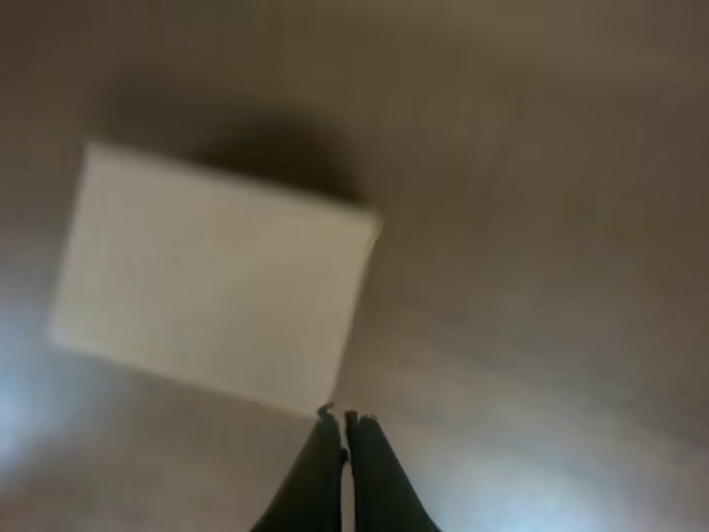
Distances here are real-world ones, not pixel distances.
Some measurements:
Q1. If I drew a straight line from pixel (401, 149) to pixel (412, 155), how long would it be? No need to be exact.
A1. 1 centimeter

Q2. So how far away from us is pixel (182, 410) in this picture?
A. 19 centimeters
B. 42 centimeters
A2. B

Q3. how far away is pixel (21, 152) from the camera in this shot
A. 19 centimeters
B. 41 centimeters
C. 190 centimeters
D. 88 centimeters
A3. B

